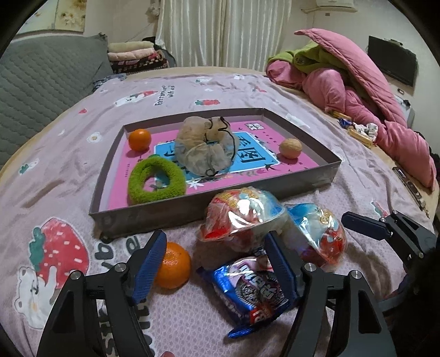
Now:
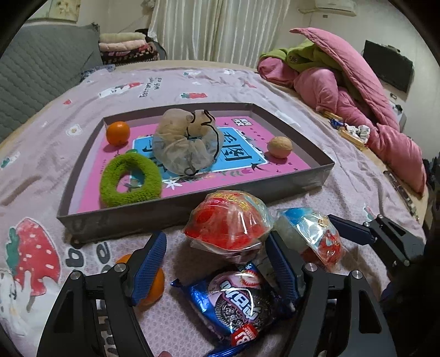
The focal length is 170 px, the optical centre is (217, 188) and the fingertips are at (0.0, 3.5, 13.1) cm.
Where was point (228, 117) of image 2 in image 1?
[241, 122]
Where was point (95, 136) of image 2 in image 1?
[117, 143]
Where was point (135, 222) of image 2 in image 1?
[163, 218]
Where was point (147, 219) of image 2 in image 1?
[173, 214]
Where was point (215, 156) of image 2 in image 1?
[232, 158]
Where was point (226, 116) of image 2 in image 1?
[240, 121]
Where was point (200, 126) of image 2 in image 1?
[217, 132]
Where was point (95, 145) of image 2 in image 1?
[118, 151]
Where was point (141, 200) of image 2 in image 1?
[169, 197]
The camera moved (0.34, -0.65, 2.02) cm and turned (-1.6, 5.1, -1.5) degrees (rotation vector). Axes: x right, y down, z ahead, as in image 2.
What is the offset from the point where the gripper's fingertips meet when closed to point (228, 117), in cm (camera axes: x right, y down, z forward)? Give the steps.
Same point in image 1: (241, 122)
Lens distortion: small
Without the rotation = (241, 122) rotated by (1.6, -5.1, 1.5) degrees = (228, 118)
Disparity in y = 118 − 117 = 1 px, too small to triangulate
Estimated depth ≈ 31.8 cm
Right of the camera ≈ 2.2 cm
Down from the camera ≈ -14.1 cm
From the fingertips = (right, down, depth) − fingertips = (2.2, -14.1, 31.8) − (0.0, 3.5, 13.1) = (2.2, -17.6, 18.7) cm
Would the fingertips close on that exact spot? no
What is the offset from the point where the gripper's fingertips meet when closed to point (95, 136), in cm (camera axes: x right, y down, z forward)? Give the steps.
Same point in image 1: (117, 143)
Lens distortion: too large to triangulate
Estimated depth ≈ 20.1 cm
Right of the camera ≈ -18.6 cm
Down from the camera ≈ -7.9 cm
From the fingertips = (right, down, depth) − fingertips = (-18.6, -7.9, 20.1) − (0.0, 3.5, 13.1) = (-18.6, -11.4, 7.0) cm
Would the fingertips close on that exact spot? no
